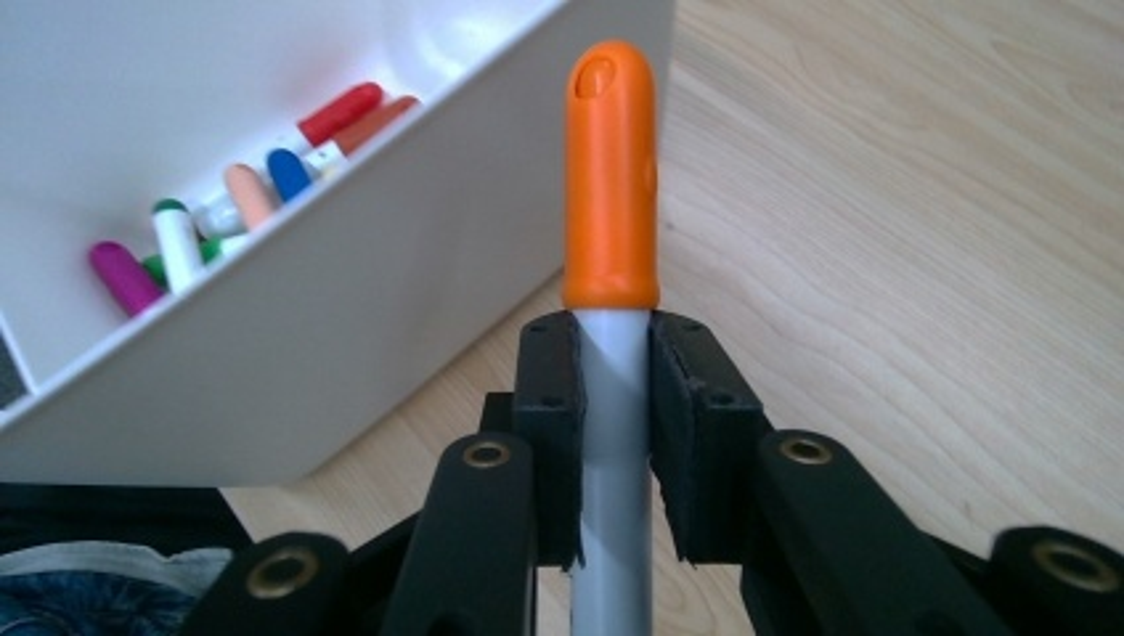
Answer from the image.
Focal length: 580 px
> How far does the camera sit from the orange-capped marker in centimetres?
9.2 centimeters
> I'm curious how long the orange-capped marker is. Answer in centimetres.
4.3 centimeters
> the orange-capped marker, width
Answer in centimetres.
1.5 centimeters
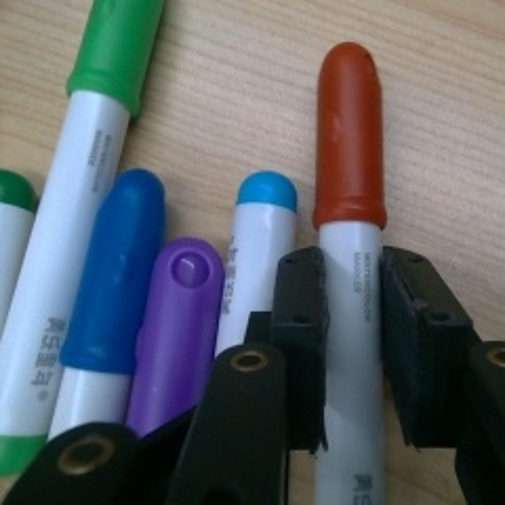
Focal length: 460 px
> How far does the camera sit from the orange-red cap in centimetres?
8.8 centimeters
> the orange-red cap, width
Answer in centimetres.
1.3 centimeters
